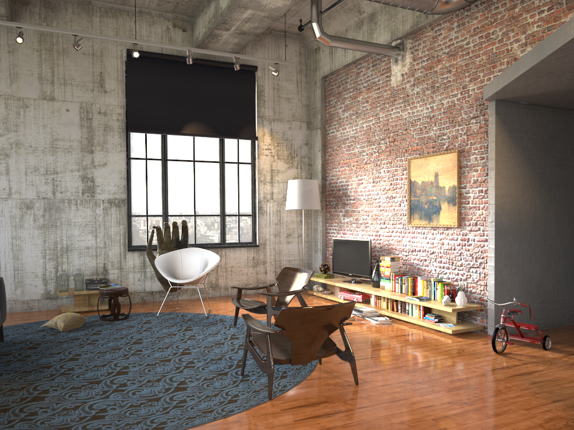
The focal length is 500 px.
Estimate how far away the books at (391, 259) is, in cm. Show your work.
Edge pixels: (380, 258), (399, 259)
Real span: about 31.2 cm
Apparent span = sqrt((399 - 380)^2 + (259 - 258)^2) = 19 px
Depth = focal length * real span / apparent span = 500 * 31.2 / 19 = 821.1 cm
